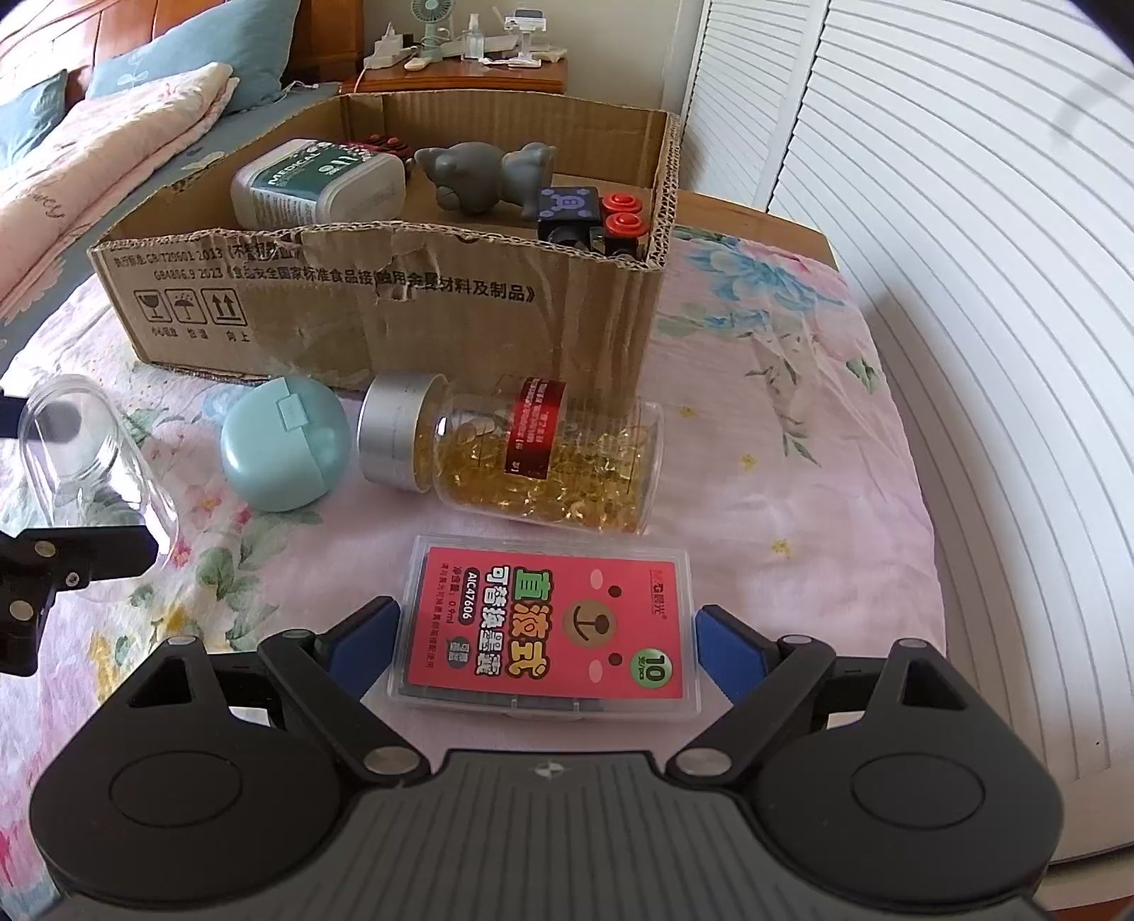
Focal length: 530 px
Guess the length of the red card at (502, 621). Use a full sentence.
The actual length of the red card at (502, 621) is close to 3.0 inches.
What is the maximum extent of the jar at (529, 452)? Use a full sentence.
The longest visible dimension of the jar at (529, 452) is 3.8 inches.
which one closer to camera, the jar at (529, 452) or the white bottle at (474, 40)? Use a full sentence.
In the comparison between the jar at (529, 452) and the white bottle at (474, 40), the closer to the camera is the jar.
